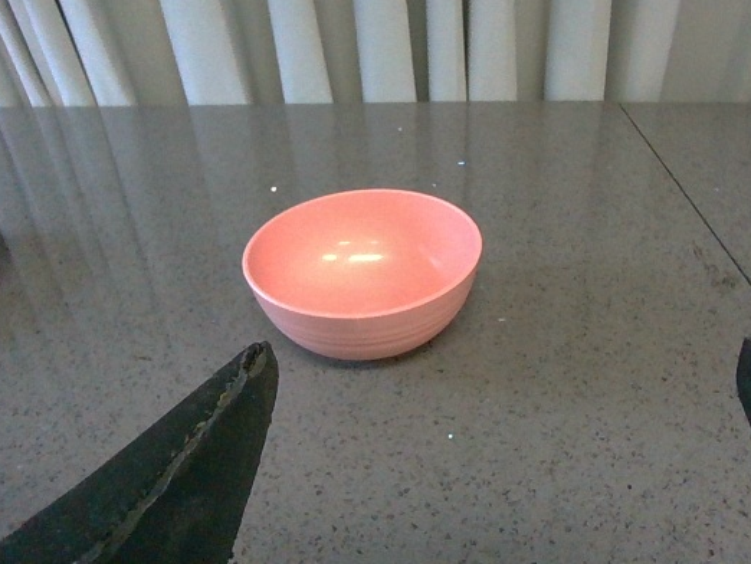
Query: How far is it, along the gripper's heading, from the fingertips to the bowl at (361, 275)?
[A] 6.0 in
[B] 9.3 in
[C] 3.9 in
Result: B
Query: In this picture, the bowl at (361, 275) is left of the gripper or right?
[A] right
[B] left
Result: B
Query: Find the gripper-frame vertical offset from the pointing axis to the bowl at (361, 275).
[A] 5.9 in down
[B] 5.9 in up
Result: A
